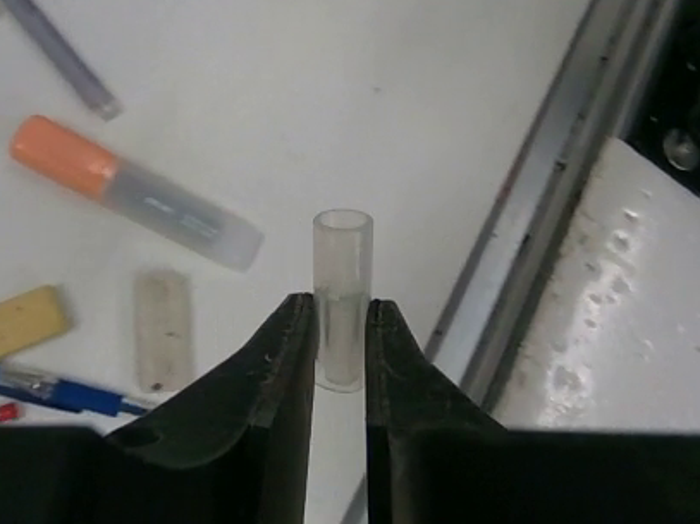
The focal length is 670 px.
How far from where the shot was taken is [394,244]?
14.43 inches

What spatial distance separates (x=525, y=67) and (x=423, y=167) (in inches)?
3.96

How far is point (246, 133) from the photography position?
1.136 feet

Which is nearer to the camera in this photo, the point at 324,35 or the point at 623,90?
the point at 324,35

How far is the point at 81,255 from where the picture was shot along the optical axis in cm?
31.3

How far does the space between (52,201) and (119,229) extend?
0.03m

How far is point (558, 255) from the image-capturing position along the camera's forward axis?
0.40m

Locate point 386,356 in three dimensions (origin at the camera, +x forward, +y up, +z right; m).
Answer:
(0.107, -0.015, 0.006)

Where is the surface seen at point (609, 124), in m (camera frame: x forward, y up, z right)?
(0.435, 0.091, 0.171)

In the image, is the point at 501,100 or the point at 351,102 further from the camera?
the point at 501,100

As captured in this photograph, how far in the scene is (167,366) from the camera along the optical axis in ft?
1.01

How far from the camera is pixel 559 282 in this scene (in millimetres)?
398

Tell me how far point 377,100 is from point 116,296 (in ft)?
0.57

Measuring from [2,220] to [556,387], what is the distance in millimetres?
303

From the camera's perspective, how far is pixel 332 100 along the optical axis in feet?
1.20

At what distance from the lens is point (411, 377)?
9.8cm

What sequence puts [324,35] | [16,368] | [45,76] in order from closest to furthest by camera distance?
[16,368], [45,76], [324,35]

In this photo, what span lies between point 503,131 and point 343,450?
0.676 feet

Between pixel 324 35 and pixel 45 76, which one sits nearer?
pixel 45 76

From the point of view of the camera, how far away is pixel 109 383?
310 mm

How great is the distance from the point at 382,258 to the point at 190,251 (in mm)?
101

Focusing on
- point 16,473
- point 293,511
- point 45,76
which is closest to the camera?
point 16,473

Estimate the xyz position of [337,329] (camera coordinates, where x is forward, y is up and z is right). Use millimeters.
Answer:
(147, -14, -3)
